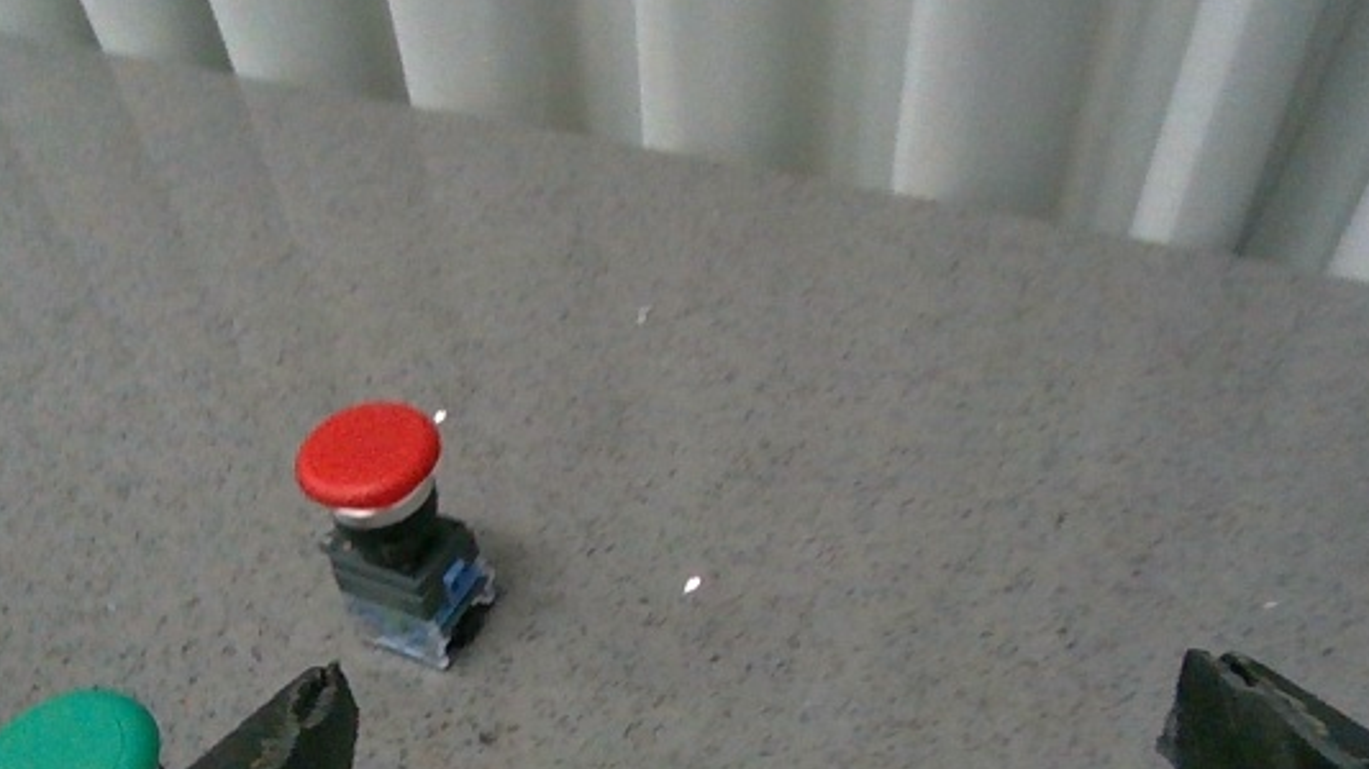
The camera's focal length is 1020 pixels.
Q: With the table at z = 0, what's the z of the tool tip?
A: 16.7 centimeters.
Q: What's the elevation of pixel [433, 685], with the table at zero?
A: 0.0 centimeters.
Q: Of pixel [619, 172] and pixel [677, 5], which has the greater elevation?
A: Pixel [677, 5].
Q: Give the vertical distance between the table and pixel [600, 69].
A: 1.6 centimeters.
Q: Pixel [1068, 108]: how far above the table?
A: 3.2 centimeters.
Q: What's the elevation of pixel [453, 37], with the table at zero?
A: 3.8 centimeters.
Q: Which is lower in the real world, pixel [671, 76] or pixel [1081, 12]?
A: Pixel [671, 76].
